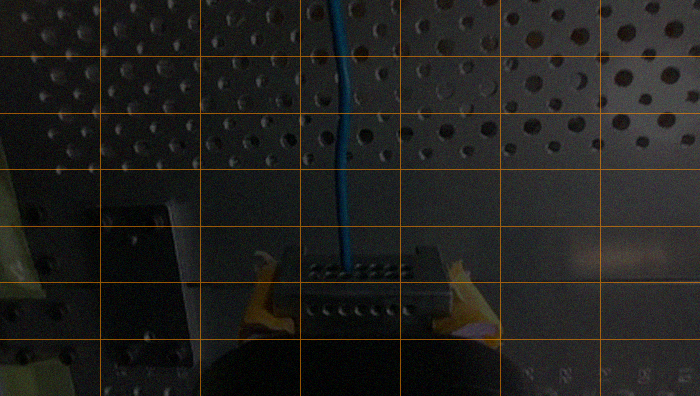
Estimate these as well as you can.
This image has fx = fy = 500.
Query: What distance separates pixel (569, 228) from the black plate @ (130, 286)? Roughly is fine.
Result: The segment joining pixel (569, 228) and the black plate @ (130, 286) has a length of 24cm.
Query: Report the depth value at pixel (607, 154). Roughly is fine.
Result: Seen from the camera, pixel (607, 154) lies at a depth of 24cm.
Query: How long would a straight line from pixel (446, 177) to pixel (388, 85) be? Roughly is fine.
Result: Straight-line distance, pixel (446, 177) to pixel (388, 85): 5cm.
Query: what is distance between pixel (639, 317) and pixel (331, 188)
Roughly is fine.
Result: Taking depth into account, pixel (639, 317) and pixel (331, 188) are 17cm apart.
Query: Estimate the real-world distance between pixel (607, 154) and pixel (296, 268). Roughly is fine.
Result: From pixel (607, 154) to pixel (296, 268) it is 18cm.
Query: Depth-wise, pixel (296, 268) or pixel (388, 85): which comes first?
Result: Measured from the camera, the closer of pixel (296, 268) and pixel (388, 85) is pixel (296, 268).
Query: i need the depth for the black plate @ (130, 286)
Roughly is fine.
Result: The camera is separated from the black plate @ (130, 286) by 29cm.
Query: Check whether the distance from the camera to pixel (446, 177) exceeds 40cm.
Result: No.
